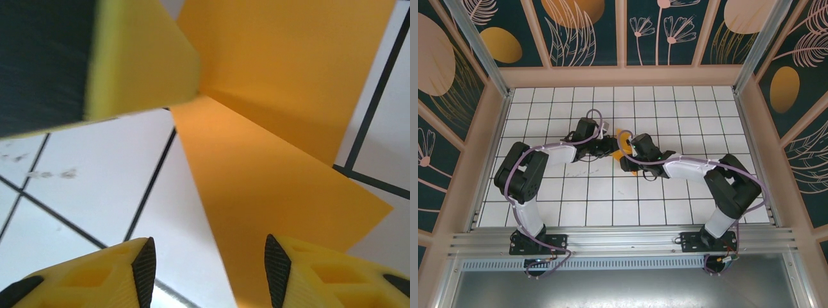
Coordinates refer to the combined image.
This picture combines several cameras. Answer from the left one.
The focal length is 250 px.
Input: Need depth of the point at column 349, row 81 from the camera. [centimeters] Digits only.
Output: 13.6
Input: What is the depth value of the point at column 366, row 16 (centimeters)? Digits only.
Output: 13.8
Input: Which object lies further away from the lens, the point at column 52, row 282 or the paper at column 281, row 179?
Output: paper at column 281, row 179
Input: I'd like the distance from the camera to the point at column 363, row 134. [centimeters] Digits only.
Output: 12.9
